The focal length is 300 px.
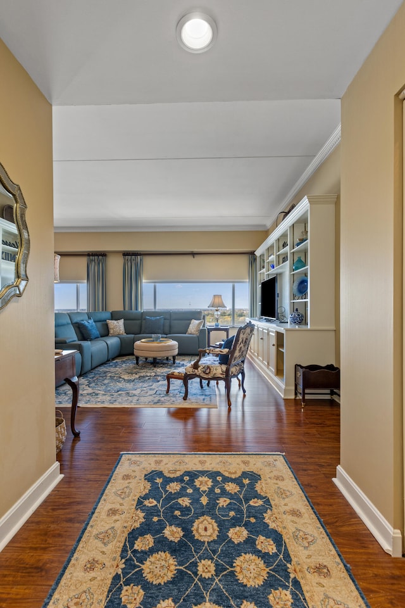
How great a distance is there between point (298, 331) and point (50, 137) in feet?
10.4

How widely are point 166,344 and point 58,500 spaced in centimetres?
368

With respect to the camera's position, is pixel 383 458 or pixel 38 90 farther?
pixel 38 90

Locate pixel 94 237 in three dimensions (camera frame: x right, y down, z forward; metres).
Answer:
(-2.67, -1.65, 7.35)

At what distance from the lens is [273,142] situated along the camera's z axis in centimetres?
340

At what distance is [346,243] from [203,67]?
1.37m

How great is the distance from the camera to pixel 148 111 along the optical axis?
9.16ft

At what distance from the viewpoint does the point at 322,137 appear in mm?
3316

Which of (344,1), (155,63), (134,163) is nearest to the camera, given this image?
(344,1)

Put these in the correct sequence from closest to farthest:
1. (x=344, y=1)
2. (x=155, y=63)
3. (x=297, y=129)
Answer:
(x=344, y=1) < (x=155, y=63) < (x=297, y=129)

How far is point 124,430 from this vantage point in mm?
2766

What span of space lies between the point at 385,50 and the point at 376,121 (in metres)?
0.32

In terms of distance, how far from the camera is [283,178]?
4461 mm

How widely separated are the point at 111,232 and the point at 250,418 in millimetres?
5852

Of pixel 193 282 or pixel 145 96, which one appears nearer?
pixel 145 96

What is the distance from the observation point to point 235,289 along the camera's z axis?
7.70 m

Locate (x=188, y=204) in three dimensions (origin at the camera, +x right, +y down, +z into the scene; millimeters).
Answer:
(-255, -1856, 5570)

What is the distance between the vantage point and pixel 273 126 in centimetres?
308

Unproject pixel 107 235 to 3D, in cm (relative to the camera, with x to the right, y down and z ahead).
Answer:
(-234, -170, 735)

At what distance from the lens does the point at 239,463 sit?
2.20 metres

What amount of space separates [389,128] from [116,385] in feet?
13.4

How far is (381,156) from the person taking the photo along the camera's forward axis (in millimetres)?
1498
